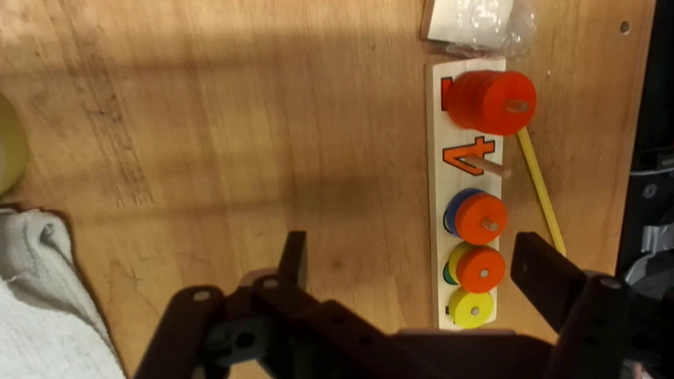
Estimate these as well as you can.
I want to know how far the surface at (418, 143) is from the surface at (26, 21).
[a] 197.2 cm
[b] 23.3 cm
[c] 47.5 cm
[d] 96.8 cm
b
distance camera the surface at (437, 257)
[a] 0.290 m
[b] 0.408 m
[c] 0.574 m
a
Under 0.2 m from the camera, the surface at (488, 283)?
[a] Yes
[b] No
b
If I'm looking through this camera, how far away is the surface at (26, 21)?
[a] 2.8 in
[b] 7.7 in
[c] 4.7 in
b
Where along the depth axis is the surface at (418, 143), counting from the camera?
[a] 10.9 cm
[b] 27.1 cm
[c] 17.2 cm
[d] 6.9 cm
b
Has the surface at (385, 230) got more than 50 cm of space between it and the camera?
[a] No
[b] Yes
a
